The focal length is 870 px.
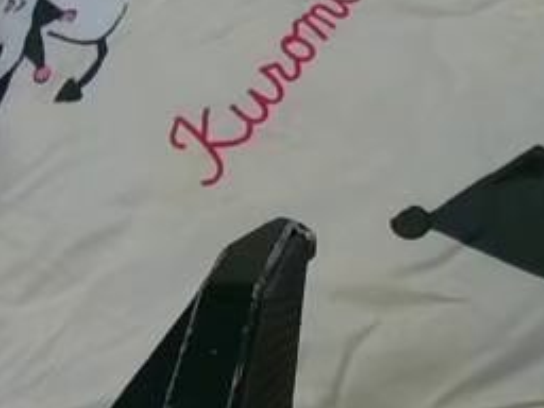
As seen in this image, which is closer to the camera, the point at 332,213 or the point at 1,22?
the point at 332,213

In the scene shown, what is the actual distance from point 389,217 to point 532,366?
0.09 meters

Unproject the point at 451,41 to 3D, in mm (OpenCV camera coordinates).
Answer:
(94, -85, 446)

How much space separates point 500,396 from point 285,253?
293mm

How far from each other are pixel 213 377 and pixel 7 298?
393 mm

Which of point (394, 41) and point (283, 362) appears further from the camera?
point (394, 41)

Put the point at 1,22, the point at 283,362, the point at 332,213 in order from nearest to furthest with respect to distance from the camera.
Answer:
the point at 283,362, the point at 332,213, the point at 1,22

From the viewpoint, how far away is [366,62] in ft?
1.49

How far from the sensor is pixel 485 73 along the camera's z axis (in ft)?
1.41

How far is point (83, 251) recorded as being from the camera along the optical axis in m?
0.45

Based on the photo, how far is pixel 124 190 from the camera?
1.505 feet

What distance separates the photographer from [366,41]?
0.46 metres

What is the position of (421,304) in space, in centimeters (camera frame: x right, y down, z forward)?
(6.6, 4.5, 38.0)

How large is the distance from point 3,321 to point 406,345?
0.20m

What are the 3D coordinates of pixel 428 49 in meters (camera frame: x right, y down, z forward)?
(0.082, -0.080, 0.447)

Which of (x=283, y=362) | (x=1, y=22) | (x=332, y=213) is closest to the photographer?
(x=283, y=362)

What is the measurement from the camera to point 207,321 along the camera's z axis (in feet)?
0.29

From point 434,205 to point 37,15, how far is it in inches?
11.01

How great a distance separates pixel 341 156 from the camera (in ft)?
1.40

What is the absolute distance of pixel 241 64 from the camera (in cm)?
47.3

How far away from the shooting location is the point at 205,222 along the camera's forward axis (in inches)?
17.08

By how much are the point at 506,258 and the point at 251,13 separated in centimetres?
20.5
